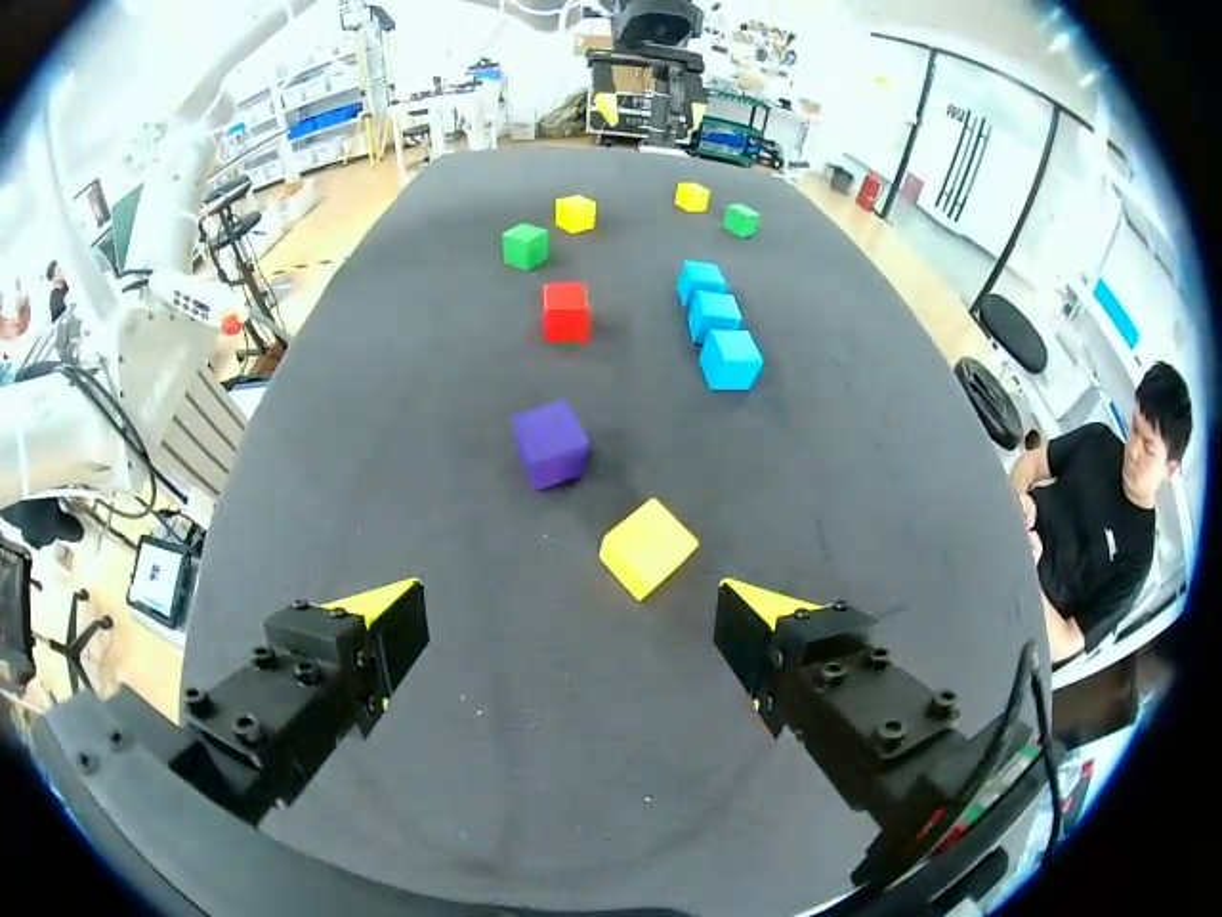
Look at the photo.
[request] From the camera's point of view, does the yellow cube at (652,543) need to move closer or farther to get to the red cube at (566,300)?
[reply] farther
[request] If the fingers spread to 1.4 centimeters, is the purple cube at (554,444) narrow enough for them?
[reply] no
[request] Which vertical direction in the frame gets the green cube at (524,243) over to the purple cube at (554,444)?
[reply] down
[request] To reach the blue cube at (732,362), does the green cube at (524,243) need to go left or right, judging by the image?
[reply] right
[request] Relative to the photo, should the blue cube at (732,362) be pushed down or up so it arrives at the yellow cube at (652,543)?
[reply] down
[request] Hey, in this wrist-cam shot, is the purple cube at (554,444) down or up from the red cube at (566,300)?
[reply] down
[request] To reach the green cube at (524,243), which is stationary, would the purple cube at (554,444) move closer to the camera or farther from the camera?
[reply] farther
